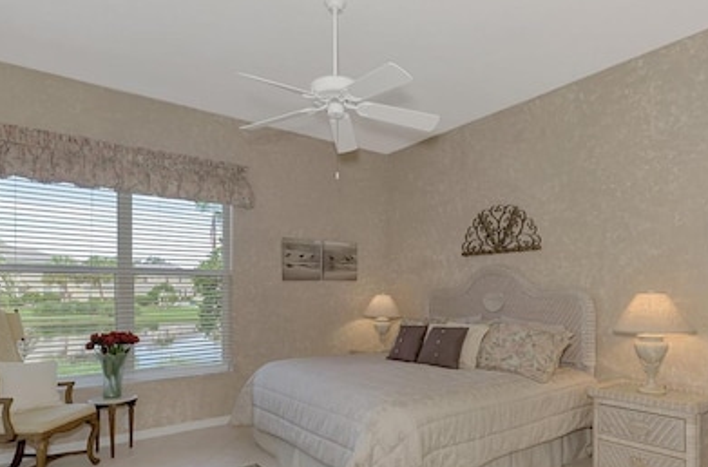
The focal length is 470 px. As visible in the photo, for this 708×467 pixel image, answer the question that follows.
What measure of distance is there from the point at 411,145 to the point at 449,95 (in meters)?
1.41

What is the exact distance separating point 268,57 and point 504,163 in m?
2.29

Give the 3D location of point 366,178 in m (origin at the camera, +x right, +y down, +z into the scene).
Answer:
(0.16, -0.62, 5.71)

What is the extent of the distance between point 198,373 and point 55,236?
1.65 m

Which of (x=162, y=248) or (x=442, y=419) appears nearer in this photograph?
(x=442, y=419)

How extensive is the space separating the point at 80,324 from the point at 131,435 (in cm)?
101

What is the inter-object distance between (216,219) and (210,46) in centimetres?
173

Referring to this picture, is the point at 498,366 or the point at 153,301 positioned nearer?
the point at 498,366

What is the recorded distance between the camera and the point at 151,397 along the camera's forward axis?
407 centimetres

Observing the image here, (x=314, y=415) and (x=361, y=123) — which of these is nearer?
(x=314, y=415)

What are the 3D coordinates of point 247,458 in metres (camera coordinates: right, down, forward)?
(-0.81, 1.73, 3.48)

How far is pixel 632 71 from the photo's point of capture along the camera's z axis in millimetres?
3578

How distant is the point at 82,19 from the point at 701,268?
4285mm

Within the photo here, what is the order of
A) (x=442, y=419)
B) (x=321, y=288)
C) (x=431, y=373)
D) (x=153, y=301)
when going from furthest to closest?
(x=321, y=288)
(x=153, y=301)
(x=431, y=373)
(x=442, y=419)

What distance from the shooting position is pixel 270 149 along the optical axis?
198 inches

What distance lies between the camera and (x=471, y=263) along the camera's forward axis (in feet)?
15.6

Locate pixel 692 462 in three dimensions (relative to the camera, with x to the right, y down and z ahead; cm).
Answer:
(196, 132, 253)

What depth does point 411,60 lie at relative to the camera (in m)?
3.60

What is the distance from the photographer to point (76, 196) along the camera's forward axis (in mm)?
4067

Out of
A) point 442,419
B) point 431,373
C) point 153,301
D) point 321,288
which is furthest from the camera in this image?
point 321,288

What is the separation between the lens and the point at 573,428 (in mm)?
3151

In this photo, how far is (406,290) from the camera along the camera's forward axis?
18.0 feet

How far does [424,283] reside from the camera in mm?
5272
